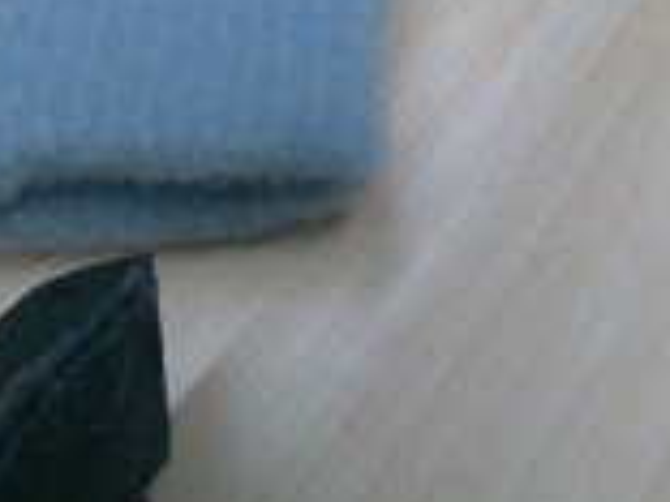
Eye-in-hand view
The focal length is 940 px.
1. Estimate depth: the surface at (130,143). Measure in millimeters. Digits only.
103
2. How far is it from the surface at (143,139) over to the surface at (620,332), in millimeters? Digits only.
58
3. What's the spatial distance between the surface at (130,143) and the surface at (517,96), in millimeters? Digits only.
51
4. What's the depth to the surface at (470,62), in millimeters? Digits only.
126
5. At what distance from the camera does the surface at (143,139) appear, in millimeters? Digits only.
103
